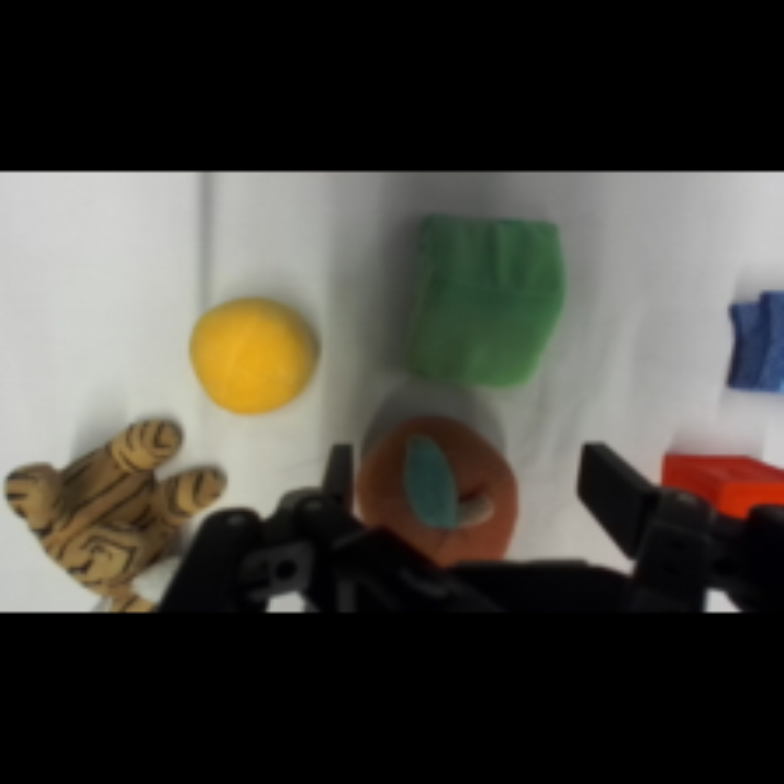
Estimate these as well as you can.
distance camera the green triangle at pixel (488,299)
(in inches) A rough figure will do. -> It's about 9 in away.
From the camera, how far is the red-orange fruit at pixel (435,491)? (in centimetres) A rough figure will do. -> Roughly 21 cm from the viewpoint.
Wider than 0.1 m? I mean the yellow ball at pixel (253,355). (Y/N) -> N.
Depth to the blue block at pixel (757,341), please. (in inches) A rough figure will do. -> Maybe 10 in.
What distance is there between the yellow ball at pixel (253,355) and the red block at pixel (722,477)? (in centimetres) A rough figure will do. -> They're about 27 cm apart.
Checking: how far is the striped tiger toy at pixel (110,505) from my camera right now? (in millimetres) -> The camera is 250 mm from the striped tiger toy at pixel (110,505).
